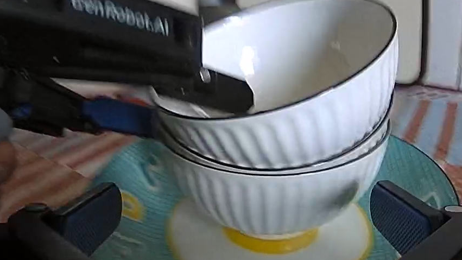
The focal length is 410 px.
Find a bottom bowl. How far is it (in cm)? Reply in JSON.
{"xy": [258, 205], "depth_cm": 16.2}
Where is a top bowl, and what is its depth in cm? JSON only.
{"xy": [318, 58], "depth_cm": 21.8}
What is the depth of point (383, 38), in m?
0.174
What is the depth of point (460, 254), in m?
0.070
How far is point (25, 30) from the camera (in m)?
0.104
